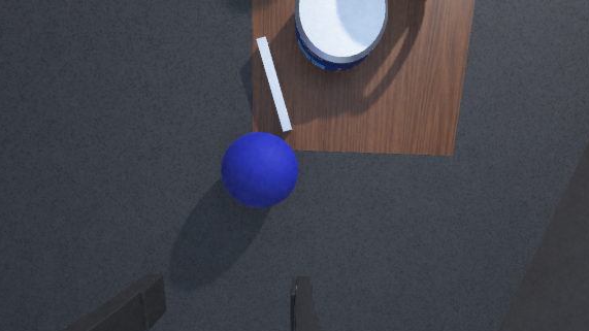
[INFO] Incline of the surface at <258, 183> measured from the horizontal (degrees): 11
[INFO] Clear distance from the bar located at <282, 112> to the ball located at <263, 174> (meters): 0.01
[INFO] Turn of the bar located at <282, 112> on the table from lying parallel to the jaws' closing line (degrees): 74
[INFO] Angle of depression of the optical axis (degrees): 84
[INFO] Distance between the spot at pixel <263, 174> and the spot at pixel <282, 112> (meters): 0.08
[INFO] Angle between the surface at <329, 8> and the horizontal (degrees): 0
